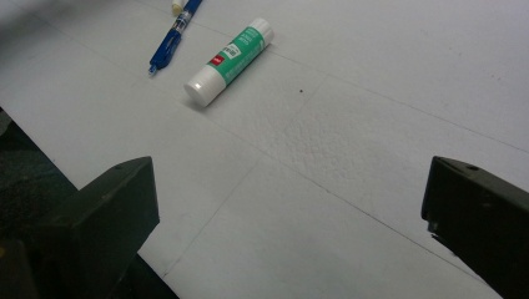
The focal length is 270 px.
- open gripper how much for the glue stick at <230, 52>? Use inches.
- roughly 0.9 inches
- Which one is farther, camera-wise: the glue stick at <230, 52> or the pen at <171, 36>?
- the pen
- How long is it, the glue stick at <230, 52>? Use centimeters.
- roughly 10.0 centimeters
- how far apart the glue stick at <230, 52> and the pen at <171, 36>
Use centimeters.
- roughly 9.2 centimeters
